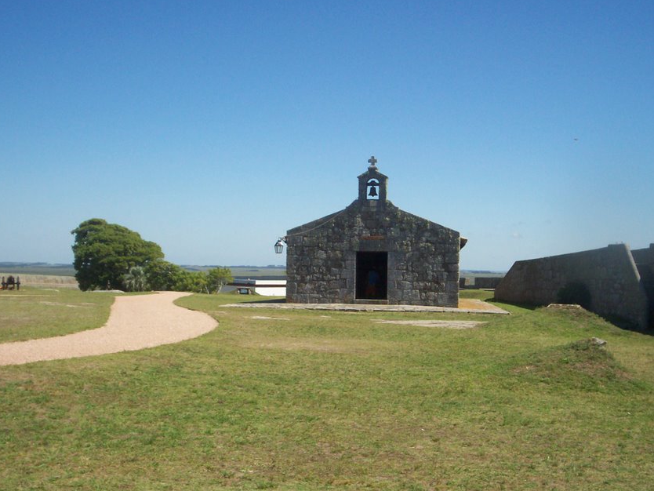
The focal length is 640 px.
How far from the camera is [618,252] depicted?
18.6m

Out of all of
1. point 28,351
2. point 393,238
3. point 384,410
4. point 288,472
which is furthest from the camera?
point 393,238

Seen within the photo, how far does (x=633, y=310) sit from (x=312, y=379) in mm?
11501

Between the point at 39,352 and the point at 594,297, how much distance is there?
662 inches

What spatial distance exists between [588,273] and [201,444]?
18082 mm

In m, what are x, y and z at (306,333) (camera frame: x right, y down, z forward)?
(-0.49, 2.10, 15.29)

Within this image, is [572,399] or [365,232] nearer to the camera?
[572,399]

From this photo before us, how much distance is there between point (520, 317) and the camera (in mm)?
18163

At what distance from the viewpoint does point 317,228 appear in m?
25.3

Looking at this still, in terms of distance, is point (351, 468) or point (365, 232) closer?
point (351, 468)

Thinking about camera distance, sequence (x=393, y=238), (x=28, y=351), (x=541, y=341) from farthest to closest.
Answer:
(x=393, y=238) > (x=541, y=341) > (x=28, y=351)

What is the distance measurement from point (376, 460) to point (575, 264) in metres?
19.0

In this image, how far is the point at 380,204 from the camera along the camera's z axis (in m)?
25.1

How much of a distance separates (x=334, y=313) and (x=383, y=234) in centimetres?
460

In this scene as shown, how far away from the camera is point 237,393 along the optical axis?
8.43 metres

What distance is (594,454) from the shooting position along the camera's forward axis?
6.02 meters

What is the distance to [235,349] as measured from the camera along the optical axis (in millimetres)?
12121

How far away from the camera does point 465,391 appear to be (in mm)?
8769

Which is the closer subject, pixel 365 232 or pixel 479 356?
pixel 479 356

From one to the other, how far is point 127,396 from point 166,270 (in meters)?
48.4

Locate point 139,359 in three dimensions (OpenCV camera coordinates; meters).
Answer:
(-2.98, 1.82, 10.26)

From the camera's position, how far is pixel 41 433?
652 centimetres

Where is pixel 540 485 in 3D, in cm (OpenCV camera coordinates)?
(176, 198, 520)
